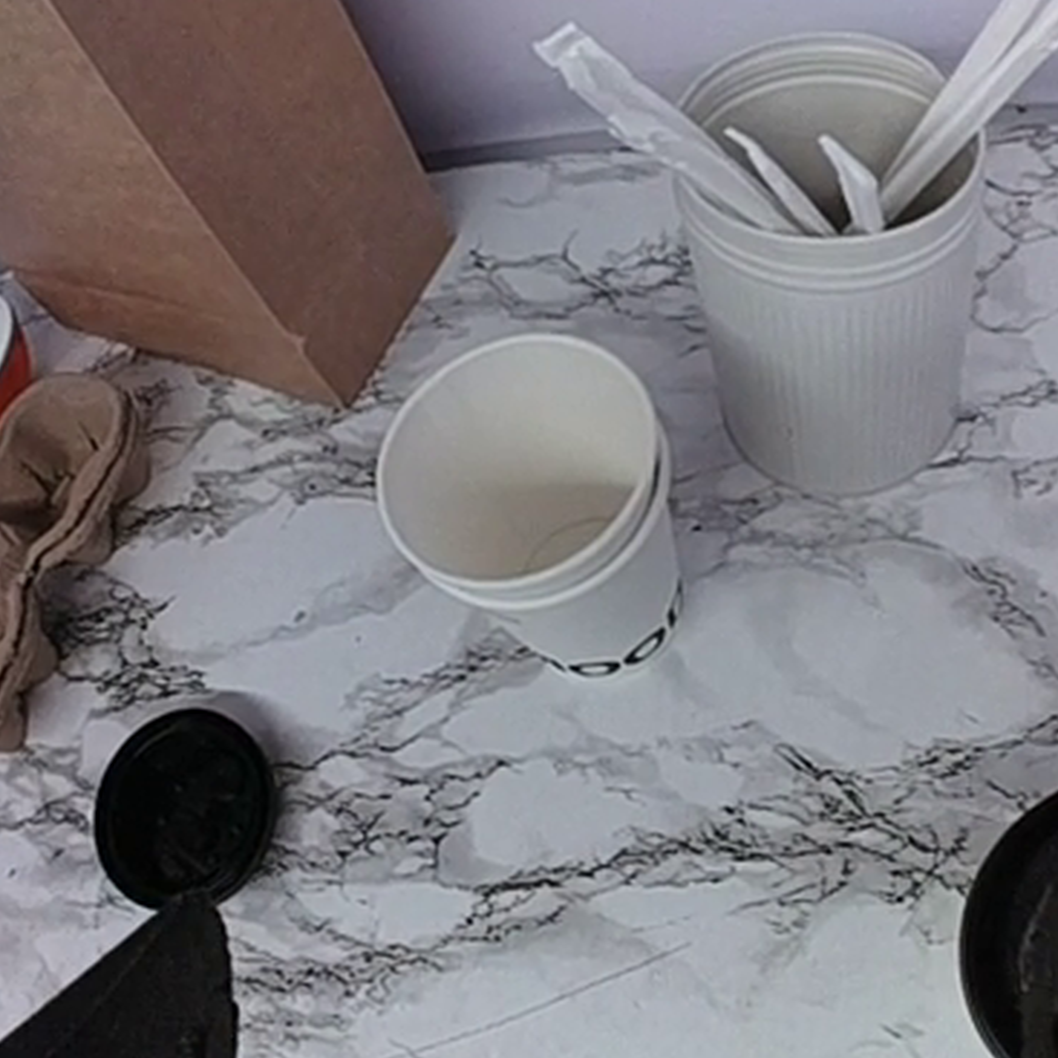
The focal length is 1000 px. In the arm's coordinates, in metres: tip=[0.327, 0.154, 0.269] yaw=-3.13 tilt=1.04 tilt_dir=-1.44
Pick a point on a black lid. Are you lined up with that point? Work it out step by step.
Black lid: at (185, 811)
Where the gripper would land if it went straight down: (780, 1000)
Gap right in the image ≈ -0.248 m
Gap up in the image ≈ 0.075 m
Image right, in the arm's axes = (cos(yaw), sin(yaw)) = (cos(-3.13), sin(-3.13)) = (-1.000, -0.012)
Image up, in the arm's axes = (-sin(yaw), cos(yaw)) = (0.012, -1.000)
Move = gap right × image right + gap up × image up = -0.248 × (-1.000, -0.012) + 0.075 × (0.012, -1.000) = (0.249, -0.072) m
New position = tip + move = (0.327, 0.154) + (0.249, -0.072) = (0.576, 0.082) m
Length of the move = √(0.249² + (-0.072)²) = 0.259 m
Lined up (within 0.02 m)? 0.259 ≥ 0.02, so no
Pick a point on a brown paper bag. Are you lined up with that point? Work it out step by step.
Brown paper bag: at (76, 4)
Where the gripper would land if it went straight down: (780, 1000)
Gap right in the image ≈ -0.188 m
Gap up in the image ≈ 0.277 m
Image right, in the arm's axes = (cos(yaw), sin(yaw)) = (cos(-3.13), sin(-3.13)) = (-1.000, -0.012)
Image up, in the arm's axes = (-sin(yaw), cos(yaw)) = (0.012, -1.000)
Move = gap right × image right + gap up × image up = -0.188 × (-1.000, -0.012) + 0.277 × (0.012, -1.000) = (0.191, -0.275) m
New position = tip + move = (0.327, 0.154) + (0.191, -0.275) = (0.518, -0.121) m
Length of the move = √(0.191² + (-0.275)²) = 0.335 m
Lined up (within 0.02 m)? 0.335 ≥ 0.02, so no
